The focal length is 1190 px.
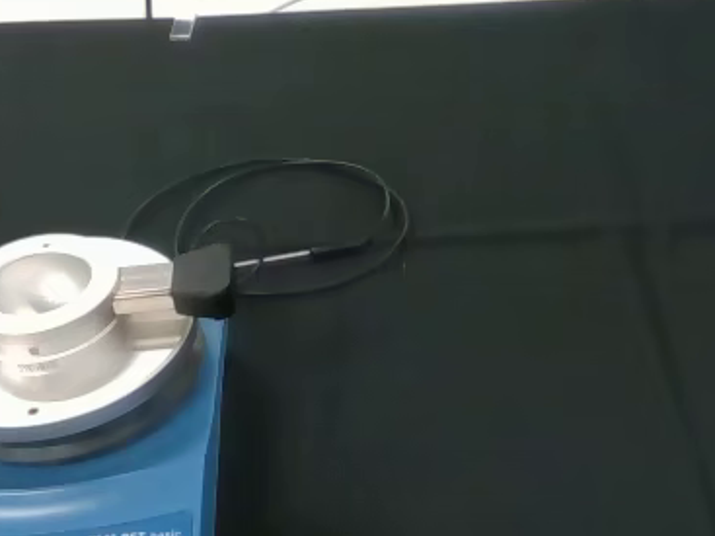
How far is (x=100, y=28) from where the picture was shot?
1.041m

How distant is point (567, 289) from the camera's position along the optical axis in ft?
2.441

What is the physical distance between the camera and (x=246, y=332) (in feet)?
2.410

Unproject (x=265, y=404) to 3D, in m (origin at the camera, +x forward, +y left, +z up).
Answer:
(0.686, 0.052, -0.078)

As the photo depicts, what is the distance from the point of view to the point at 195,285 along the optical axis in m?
0.595

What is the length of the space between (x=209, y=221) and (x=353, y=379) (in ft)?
0.615

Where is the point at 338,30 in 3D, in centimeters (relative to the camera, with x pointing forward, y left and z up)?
(101.8, 1.6, 20.2)

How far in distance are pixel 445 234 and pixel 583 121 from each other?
0.171 m

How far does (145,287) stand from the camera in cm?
60.7

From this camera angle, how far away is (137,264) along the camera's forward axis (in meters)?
0.633

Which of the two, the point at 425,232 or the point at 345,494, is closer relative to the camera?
the point at 345,494

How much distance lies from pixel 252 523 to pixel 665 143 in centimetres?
43.1

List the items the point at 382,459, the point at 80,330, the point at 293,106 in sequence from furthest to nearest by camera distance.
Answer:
the point at 293,106
the point at 382,459
the point at 80,330

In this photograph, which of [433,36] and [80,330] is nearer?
[80,330]

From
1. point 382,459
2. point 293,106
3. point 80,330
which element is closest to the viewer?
point 80,330

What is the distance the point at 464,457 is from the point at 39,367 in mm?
225

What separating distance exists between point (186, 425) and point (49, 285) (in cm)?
10.0

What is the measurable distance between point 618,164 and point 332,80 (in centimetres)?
24.6

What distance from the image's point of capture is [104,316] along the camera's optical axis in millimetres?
597

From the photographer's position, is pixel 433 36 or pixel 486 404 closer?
pixel 486 404

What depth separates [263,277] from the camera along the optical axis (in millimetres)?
774

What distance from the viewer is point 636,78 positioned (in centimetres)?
93.1

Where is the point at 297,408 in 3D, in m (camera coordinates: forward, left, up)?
(0.683, 0.034, -0.080)
